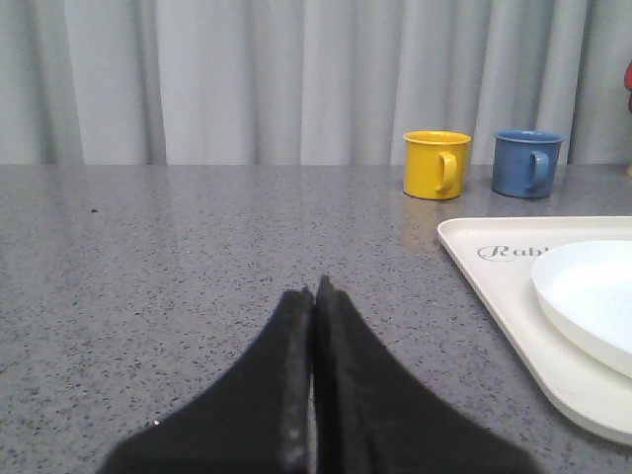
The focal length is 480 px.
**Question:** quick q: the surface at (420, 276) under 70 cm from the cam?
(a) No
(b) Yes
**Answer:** (b)

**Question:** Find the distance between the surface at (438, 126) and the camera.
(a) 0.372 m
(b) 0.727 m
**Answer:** (b)

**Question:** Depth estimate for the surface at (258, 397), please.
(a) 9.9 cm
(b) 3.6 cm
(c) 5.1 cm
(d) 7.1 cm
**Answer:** (d)

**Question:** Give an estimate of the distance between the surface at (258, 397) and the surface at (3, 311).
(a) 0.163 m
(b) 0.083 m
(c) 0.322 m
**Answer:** (c)

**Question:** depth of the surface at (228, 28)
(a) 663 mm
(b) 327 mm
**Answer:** (a)

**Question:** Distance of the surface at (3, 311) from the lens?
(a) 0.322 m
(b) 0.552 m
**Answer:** (a)

